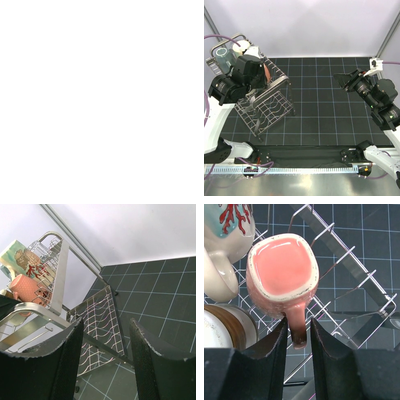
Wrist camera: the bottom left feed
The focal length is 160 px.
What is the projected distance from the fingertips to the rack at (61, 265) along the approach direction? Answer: 29.1 cm.
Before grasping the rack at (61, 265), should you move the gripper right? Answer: Nope.
